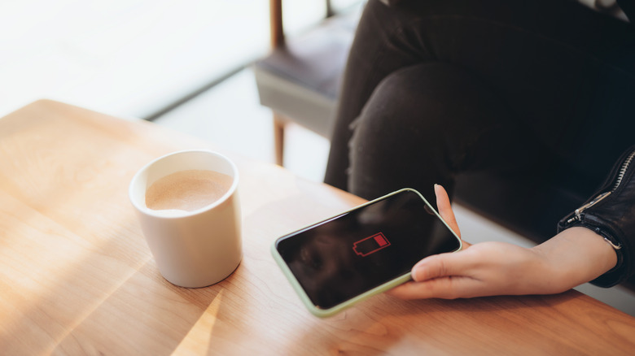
Estimate the distance between the camera and the green phone case. Answer in cm.
Answer: approximately 35.3 cm
Tell me the distance from the camera to the smartphone. Answer in cm.
Answer: approximately 38.6 cm
What's the depth to the white ceramic cup, in cm?
Answer: approximately 34.4 cm
Tell which is farther away: the surface at (471, 297) or the surface at (32, 209).
Answer: the surface at (32, 209)
